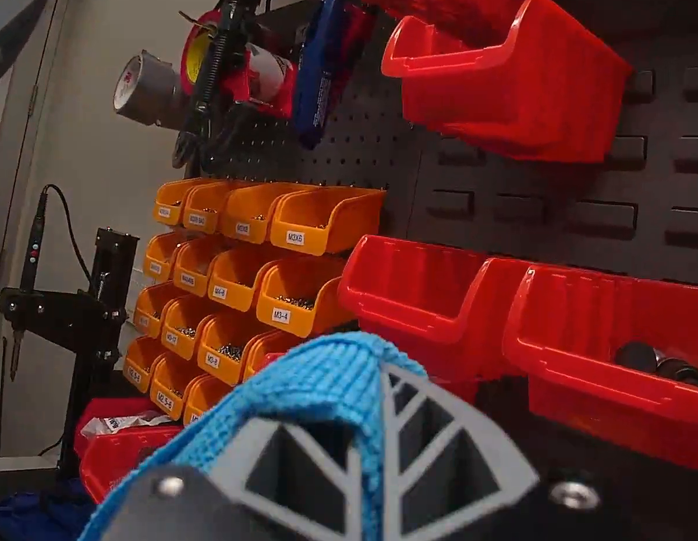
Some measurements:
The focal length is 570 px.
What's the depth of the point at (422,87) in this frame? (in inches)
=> Its depth is about 13.5in.
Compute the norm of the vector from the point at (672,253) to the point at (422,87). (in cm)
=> About 20.3cm, straight-line.
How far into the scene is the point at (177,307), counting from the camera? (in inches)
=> Its depth is about 29.0in.
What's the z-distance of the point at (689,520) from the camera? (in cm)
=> It's 33.9cm away.
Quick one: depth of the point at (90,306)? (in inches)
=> It's 27.7in away.
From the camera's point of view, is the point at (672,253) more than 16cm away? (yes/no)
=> yes
